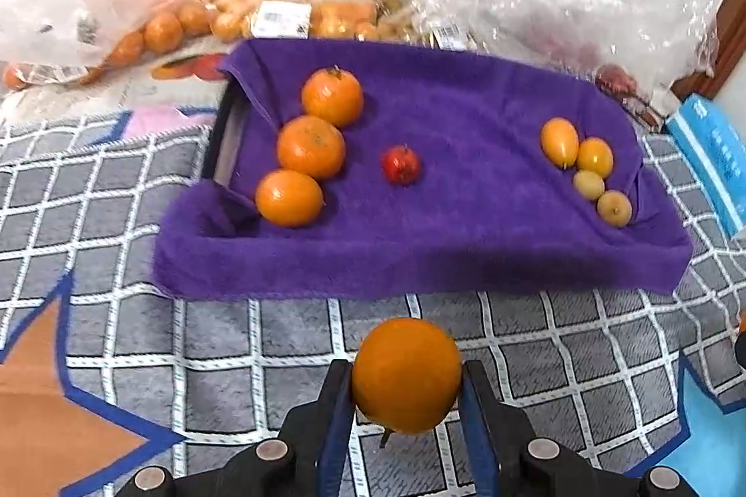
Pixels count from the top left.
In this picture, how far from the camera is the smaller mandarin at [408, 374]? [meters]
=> Relative to the camera, the smaller mandarin at [408, 374] sits at a depth of 0.103 meters.
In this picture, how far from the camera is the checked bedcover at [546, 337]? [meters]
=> Relative to the camera, the checked bedcover at [546, 337] sits at a depth of 0.229 meters.
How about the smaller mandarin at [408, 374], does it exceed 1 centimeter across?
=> yes
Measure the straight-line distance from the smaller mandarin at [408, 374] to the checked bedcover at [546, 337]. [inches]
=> The direct distance between the smaller mandarin at [408, 374] and the checked bedcover at [546, 337] works out to 6.0 inches.
